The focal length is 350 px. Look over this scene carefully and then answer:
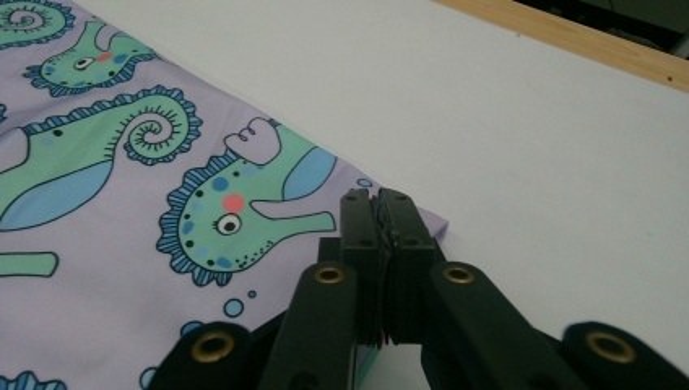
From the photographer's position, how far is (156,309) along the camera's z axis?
109 mm

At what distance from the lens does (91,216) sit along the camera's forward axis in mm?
120

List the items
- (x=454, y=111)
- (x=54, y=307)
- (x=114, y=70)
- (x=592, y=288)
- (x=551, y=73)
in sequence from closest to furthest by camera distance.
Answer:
(x=54, y=307) → (x=592, y=288) → (x=114, y=70) → (x=454, y=111) → (x=551, y=73)

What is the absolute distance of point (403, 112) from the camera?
0.188m

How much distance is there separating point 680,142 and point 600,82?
5.6 centimetres

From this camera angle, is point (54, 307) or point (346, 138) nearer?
point (54, 307)

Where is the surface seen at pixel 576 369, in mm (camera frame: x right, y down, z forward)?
(35, 26, 53)

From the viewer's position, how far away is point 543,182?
0.169 metres

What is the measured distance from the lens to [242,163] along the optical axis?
5.73 inches

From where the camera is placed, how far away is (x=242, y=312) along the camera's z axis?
114mm

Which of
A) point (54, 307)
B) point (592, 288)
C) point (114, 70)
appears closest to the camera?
point (54, 307)

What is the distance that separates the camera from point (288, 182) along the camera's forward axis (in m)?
0.144

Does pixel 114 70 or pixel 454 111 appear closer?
pixel 114 70

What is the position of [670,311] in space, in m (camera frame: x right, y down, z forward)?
(0.126, 0.045, 0.136)

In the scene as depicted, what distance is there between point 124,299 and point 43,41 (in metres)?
0.151

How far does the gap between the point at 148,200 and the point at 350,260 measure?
9.1 centimetres

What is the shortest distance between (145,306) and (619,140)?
9.39 inches

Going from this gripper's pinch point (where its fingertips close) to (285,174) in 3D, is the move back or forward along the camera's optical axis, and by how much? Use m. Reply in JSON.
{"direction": "forward", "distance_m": 0.034}

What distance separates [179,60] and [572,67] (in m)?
0.244

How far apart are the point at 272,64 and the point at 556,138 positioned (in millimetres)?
161

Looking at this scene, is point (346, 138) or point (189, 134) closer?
point (189, 134)

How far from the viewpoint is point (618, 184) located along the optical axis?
0.568ft

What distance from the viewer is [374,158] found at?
0.167 metres

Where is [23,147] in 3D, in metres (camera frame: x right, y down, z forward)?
(-0.114, -0.017, 0.125)

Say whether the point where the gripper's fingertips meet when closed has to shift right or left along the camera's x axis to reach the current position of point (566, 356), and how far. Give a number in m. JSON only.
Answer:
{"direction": "right", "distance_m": 0.026}

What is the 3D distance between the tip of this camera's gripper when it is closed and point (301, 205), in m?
0.038

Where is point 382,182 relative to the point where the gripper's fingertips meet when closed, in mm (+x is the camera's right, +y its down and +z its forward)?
(9, -12, 46)
